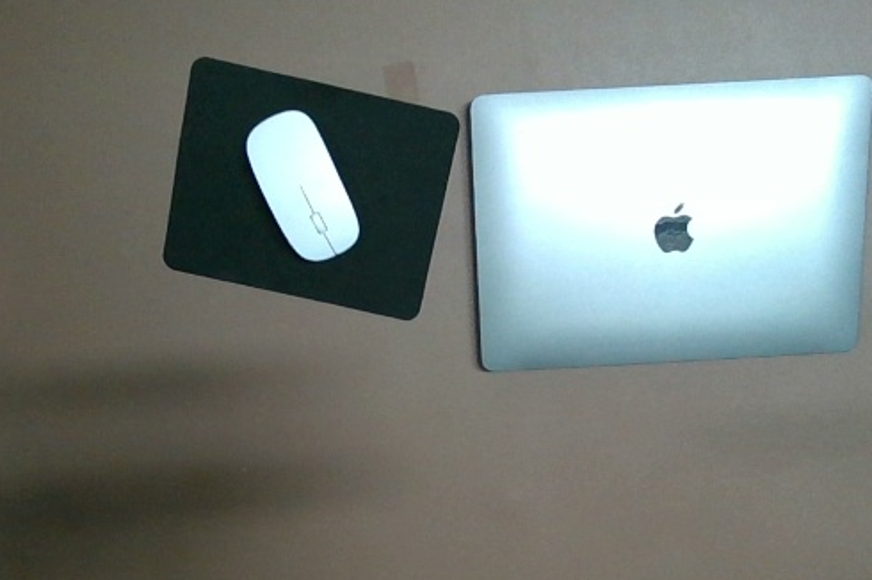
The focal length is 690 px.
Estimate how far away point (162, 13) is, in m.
0.51
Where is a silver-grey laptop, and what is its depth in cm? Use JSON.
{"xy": [662, 225], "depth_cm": 53.1}
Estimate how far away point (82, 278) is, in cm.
54.3
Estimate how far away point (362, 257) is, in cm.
54.1
